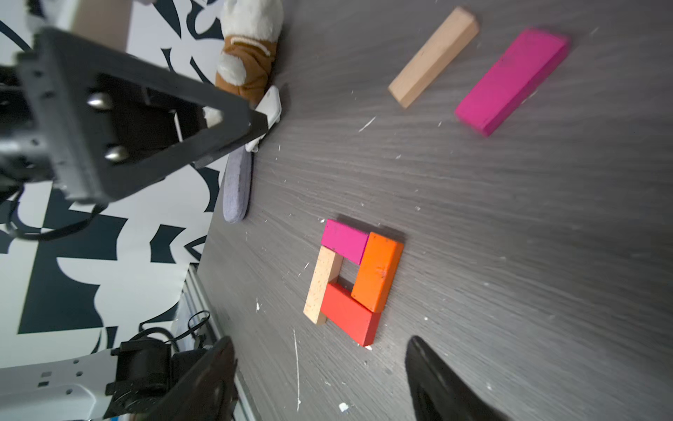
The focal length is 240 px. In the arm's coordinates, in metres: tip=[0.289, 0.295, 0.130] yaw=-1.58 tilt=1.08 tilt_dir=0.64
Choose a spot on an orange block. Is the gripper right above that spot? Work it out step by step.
Orange block: at (382, 256)
Where the gripper would land: (449, 324)
Offset right in the image ≈ -0.042 m
Offset up in the image ≈ 0.049 m
Image right, in the arm's axes = (cos(yaw), sin(yaw)) = (cos(-1.58), sin(-1.58)) = (-0.009, -1.000)
Image up, in the arm's axes = (-sin(yaw), cos(yaw)) = (1.000, -0.009)
Move = offset right * image right + offset up * image up = -0.042 * (-0.009, -1.000) + 0.049 * (1.000, -0.009) = (0.049, 0.042) m
New position = tip + move = (0.289, 0.295) + (0.049, 0.042) = (0.338, 0.337) m
Length of the move = sqrt(0.049^2 + 0.042^2) = 0.065 m
Lined up (within 0.02 m)? 0.065 >= 0.02, so no
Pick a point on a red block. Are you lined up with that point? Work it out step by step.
Red block: at (349, 314)
Where the gripper would land: (449, 324)
Offset right in the image ≈ -0.083 m
Offset up in the image ≈ 0.002 m
Image right, in the arm's axes = (cos(yaw), sin(yaw)) = (cos(-1.58), sin(-1.58)) = (-0.009, -1.000)
Image up, in the arm's axes = (-sin(yaw), cos(yaw)) = (1.000, -0.009)
Move = offset right * image right + offset up * image up = -0.083 * (-0.009, -1.000) + 0.002 * (1.000, -0.009) = (0.003, 0.083) m
New position = tip + move = (0.289, 0.295) + (0.003, 0.083) = (0.292, 0.378) m
Length of the move = sqrt(0.003^2 + 0.083^2) = 0.083 m
Lined up (within 0.02 m)? 0.083 >= 0.02, so no
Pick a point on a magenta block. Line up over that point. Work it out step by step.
Magenta block: at (536, 53)
Where the gripper would land: (449, 324)
Offset right in the image ≈ 0.084 m
Offset up in the image ≈ 0.154 m
Image right, in the arm's axes = (cos(yaw), sin(yaw)) = (cos(-1.58), sin(-1.58)) = (-0.009, -1.000)
Image up, in the arm's axes = (-sin(yaw), cos(yaw)) = (1.000, -0.009)
Move = offset right * image right + offset up * image up = 0.084 * (-0.009, -1.000) + 0.154 * (1.000, -0.009) = (0.153, -0.085) m
New position = tip + move = (0.289, 0.295) + (0.153, -0.085) = (0.442, 0.210) m
Length of the move = sqrt(0.153^2 + (-0.085)^2) = 0.175 m
Lined up before the move (within 0.02 m)? 0.175 >= 0.02, so no
